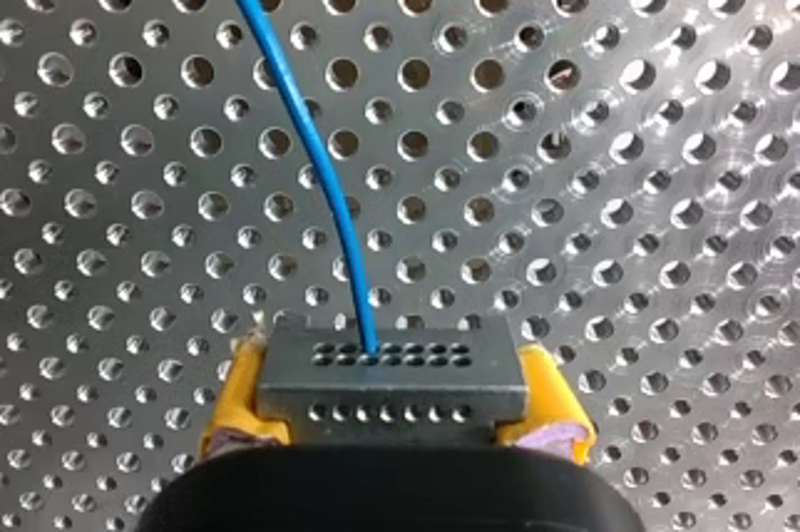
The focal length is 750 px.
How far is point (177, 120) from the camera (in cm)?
21.4
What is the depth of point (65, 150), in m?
0.220
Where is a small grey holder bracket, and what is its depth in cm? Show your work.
Pixel: (426, 394)
Edge pixels: (259, 381), (522, 381)
Apparent span = 522 − 259 = 263 px
True span ≈ 3.8 cm
Distance = focal length × true span ÷ apparent span = 750 × 3.8 ÷ 263 = 10.8 cm
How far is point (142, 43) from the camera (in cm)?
20.5
